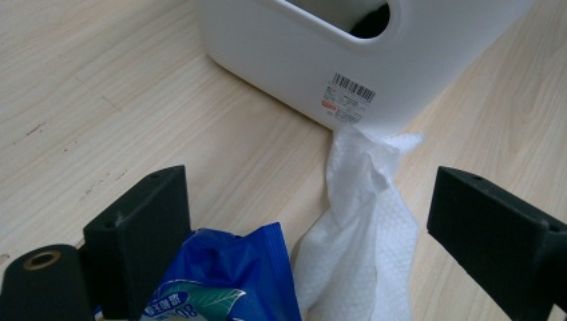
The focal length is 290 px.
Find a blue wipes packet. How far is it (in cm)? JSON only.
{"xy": [228, 282], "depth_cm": 11.1}
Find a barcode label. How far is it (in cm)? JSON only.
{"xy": [351, 87], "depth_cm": 16.9}
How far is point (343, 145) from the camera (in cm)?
20.0
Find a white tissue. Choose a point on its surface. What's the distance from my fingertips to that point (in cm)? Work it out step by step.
Where the fingertips would meet: at (308, 179), depth ≈ 11.4 cm
White tissue: at (357, 245), depth ≈ 16.6 cm
Ahead = object depth − fingertip depth = 16.6 − 11.4 = 5.2 cm
Right of the fingertips ≈ 3.3 cm
Down from the fingertips ≈ 4.1 cm
Straight-line distance = √(ahead² + right² + down²) = √(5.2² + 3.3² + 4.1²) = 7.4 cm
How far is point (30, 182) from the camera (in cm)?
17.1
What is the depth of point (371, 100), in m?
0.17
